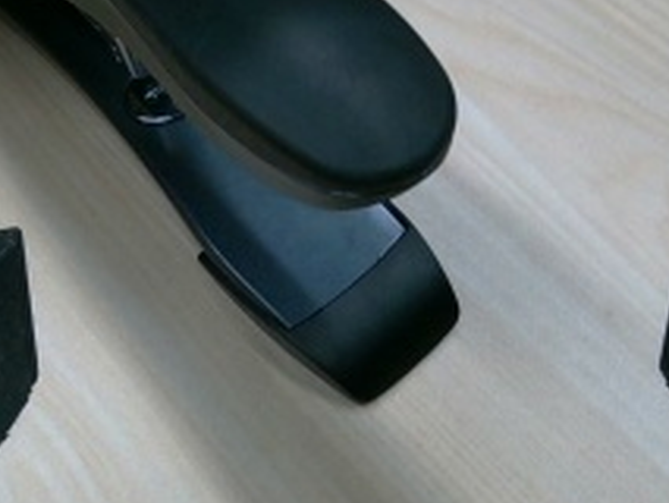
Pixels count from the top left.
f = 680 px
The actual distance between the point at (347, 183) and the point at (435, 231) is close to 10.6 centimeters.
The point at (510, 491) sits 17.8 centimeters from the camera.
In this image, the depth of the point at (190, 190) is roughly 19.2 centimeters.
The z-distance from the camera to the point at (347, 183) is 10.1 centimeters.
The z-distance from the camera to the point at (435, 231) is 20.4 centimeters.
